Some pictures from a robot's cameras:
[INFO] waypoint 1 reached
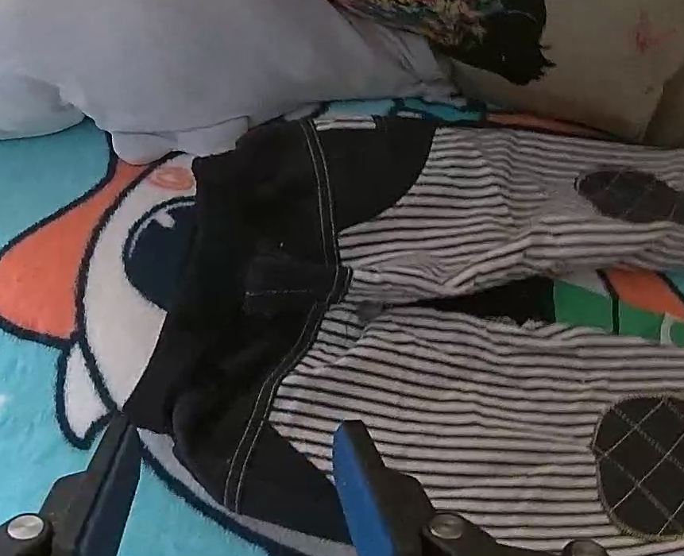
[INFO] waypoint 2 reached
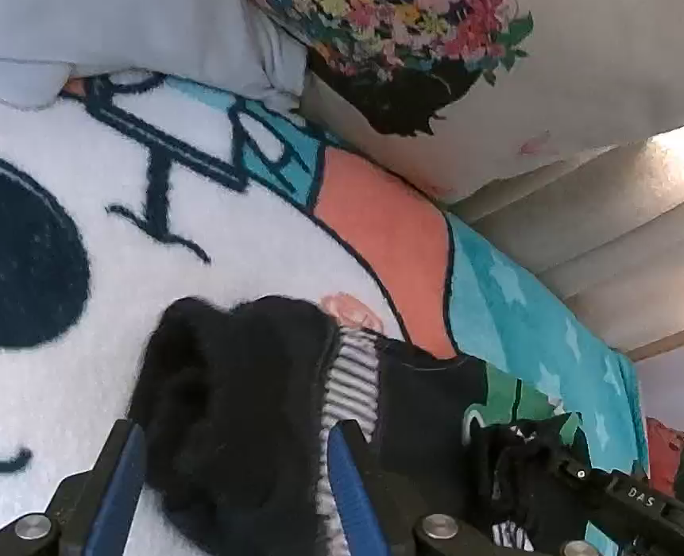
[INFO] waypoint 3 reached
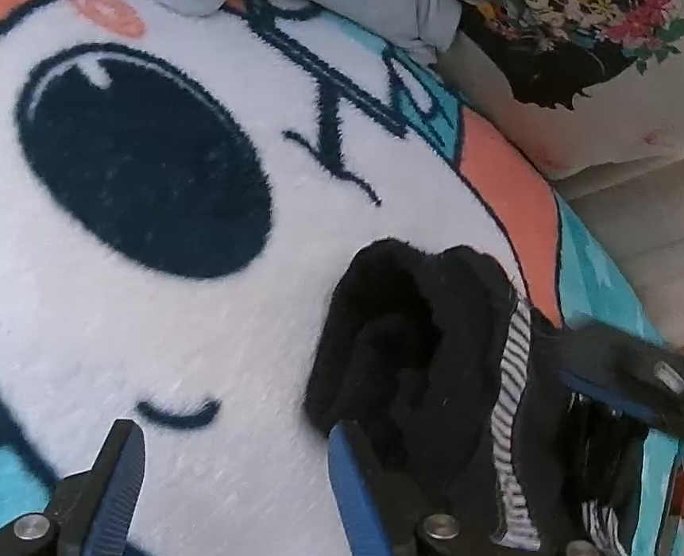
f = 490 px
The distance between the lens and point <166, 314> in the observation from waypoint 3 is 0.15 meters.
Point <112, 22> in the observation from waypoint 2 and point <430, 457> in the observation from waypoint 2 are 0.30 meters apart.
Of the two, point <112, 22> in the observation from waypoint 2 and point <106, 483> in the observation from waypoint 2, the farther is point <112, 22> in the observation from waypoint 2.
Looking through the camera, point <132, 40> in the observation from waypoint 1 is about 0.26 meters away.
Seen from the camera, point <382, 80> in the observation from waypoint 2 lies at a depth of 0.26 meters.
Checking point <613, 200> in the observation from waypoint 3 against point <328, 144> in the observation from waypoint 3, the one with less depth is point <328, 144> in the observation from waypoint 3.
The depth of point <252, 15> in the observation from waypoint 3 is 0.22 meters.
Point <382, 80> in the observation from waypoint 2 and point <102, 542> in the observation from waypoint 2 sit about 0.26 meters from each other.
